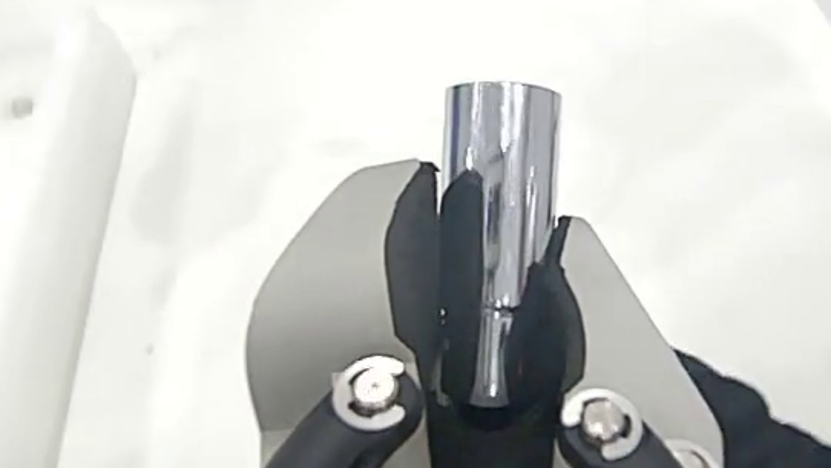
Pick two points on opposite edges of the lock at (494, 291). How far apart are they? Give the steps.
Physical span ≈ 4.9 cm
Opposite edges: (489, 406), (504, 81)
Span in pixels = √((504 - 489)² + (406 - 81)²) = 325 px
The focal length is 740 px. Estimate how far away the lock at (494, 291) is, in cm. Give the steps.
Distance from the camera = focal length · physical span / span in pixels = 740 · 4.9 / 325 = 11.2 cm
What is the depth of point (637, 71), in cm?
35.6
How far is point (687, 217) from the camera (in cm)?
31.0
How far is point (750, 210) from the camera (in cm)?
30.9
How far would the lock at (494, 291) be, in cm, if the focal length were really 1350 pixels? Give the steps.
Distance from the camera = focal length · physical span / span in pixels = 1350 · 4.9 / 325 = 20.4 cm
